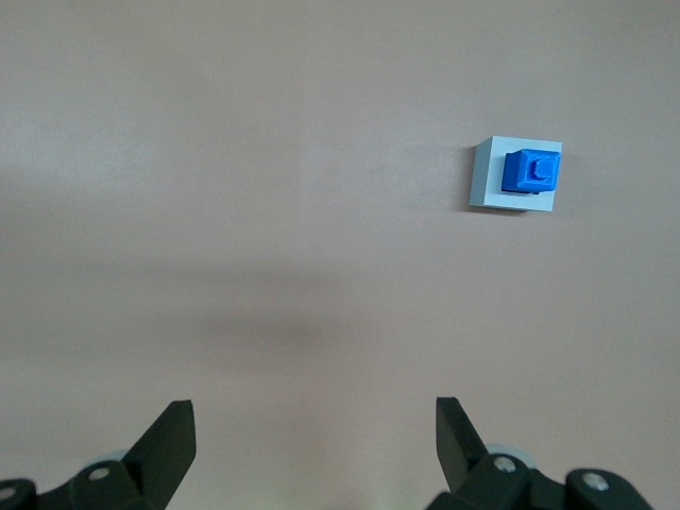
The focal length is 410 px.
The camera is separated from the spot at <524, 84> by 59.8 cm.
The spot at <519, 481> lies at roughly 9.2 cm from the camera.
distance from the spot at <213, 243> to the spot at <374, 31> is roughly 40.3 cm
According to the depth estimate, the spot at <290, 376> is 66.2 cm from the camera.
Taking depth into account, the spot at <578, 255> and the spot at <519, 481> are 61.9 cm apart.
